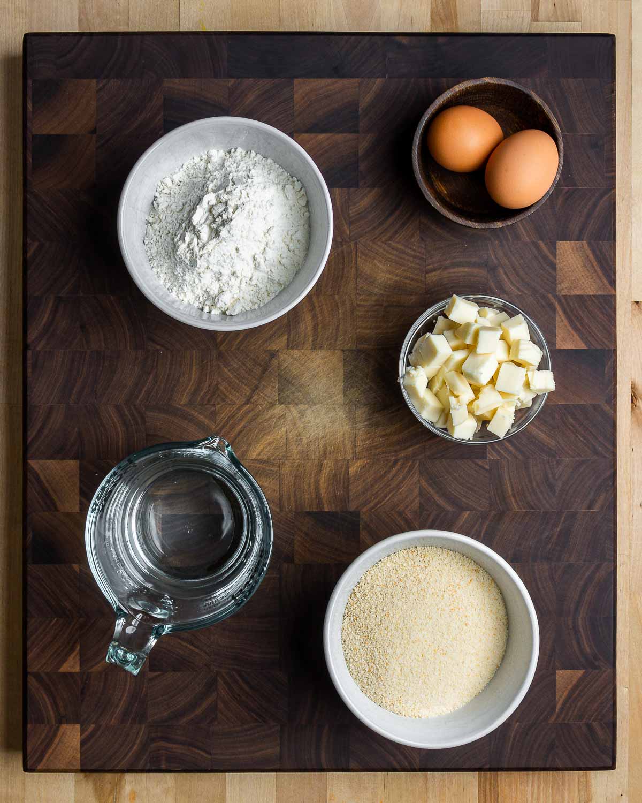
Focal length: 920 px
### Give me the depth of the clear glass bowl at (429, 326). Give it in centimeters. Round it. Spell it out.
Sixty-two centimetres

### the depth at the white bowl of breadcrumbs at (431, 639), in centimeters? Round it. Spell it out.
Fifty-nine centimetres

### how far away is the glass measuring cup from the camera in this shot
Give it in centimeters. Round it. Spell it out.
Sixty-two centimetres

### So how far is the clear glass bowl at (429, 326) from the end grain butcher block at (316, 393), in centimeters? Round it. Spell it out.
Nine centimetres

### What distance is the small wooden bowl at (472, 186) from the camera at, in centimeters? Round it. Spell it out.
Sixty-two centimetres

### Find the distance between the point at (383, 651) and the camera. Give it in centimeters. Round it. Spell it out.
Fifty-nine centimetres

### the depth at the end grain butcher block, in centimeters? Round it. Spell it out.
Sixty-three centimetres

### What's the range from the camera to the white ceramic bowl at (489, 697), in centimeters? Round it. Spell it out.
Sixty centimetres

